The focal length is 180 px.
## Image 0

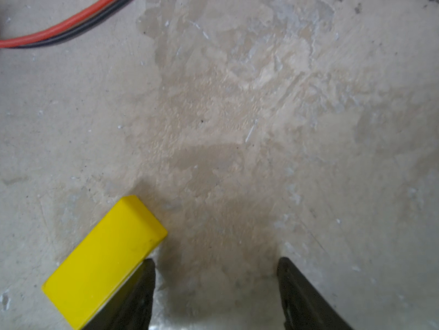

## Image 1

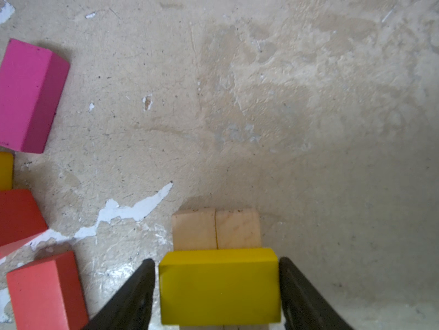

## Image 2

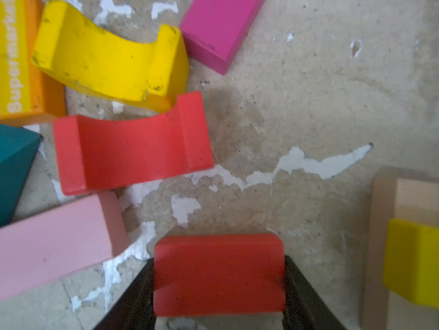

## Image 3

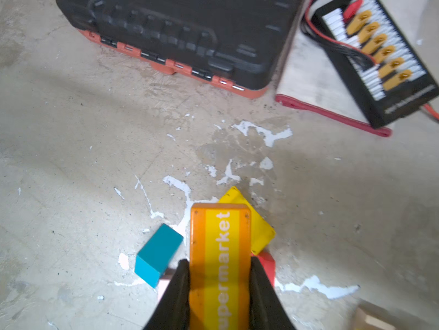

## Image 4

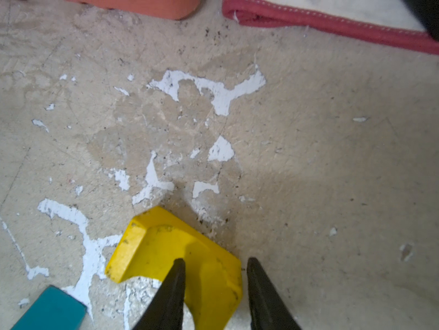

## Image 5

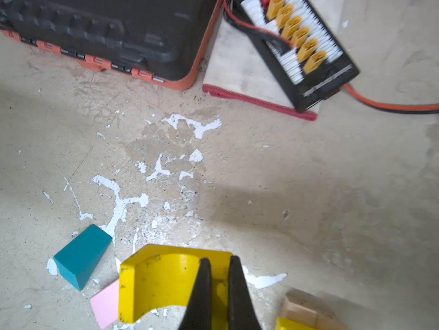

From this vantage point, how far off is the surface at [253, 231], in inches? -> roughly 7.5 inches
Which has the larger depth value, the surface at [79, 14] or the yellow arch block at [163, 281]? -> the surface at [79, 14]
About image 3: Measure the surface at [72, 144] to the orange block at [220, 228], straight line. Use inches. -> roughly 9.8 inches
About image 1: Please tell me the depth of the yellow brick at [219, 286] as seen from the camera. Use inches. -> roughly 3.3 inches
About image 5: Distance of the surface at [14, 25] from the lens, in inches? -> roughly 7.8 inches
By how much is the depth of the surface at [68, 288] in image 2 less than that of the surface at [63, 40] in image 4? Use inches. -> 0.8 inches
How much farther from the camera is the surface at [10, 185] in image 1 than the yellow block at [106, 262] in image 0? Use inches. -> 1.2 inches
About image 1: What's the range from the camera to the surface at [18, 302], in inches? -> roughly 4.1 inches
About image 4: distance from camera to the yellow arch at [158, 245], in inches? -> roughly 3.6 inches
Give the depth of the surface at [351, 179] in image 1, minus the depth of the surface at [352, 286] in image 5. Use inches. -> -2.4 inches
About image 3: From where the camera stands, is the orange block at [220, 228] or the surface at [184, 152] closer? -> the orange block at [220, 228]
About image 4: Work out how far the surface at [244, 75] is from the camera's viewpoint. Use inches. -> roughly 4.3 inches
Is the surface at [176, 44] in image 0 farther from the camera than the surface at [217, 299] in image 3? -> yes
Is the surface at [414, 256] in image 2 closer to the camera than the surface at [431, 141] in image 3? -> yes
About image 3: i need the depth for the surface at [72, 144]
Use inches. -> roughly 9.3 inches
